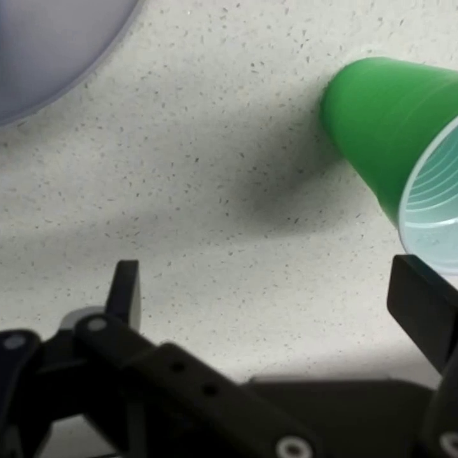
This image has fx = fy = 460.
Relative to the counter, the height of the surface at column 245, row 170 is 0 centimetres.
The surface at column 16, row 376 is 20 centimetres above the counter.
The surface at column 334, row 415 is 22 centimetres above the counter.
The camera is 27 centimetres above the counter.
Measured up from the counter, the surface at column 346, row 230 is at 0 centimetres.
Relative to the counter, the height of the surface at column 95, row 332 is 19 centimetres.
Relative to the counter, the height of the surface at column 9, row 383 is 20 centimetres.
